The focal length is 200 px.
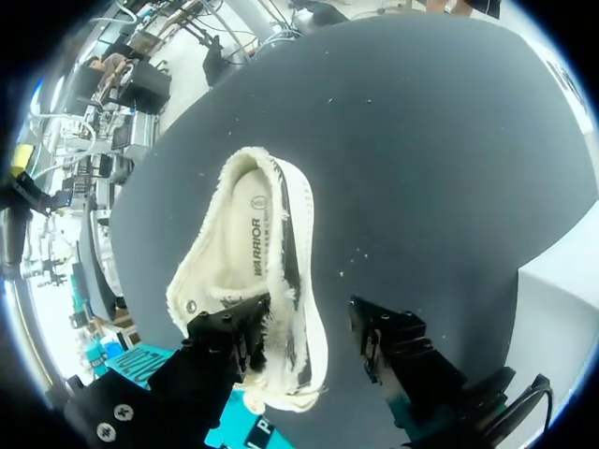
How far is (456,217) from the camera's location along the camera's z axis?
0.138 metres

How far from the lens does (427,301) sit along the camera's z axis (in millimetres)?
150

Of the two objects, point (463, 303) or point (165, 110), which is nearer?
point (463, 303)

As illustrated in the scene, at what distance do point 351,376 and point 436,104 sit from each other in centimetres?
30.3

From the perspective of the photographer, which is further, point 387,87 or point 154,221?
point 154,221

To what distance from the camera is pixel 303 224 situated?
6.02 inches

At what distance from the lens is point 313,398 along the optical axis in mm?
139

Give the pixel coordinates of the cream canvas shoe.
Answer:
(301, 282)

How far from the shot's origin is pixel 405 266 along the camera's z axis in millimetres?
156

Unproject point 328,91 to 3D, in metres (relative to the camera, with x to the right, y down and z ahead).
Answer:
(0.024, -0.142, 0.164)

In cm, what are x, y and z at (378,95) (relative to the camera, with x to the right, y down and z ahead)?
(7.1, -13.1, 15.0)

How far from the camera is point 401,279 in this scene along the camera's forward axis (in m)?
0.157

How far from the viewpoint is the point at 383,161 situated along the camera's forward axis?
156 mm

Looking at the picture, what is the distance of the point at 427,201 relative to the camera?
14.6 cm

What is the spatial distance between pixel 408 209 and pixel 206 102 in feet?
0.951

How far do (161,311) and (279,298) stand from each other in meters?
0.332

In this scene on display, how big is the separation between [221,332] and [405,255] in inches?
5.93

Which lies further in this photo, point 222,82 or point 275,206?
point 222,82
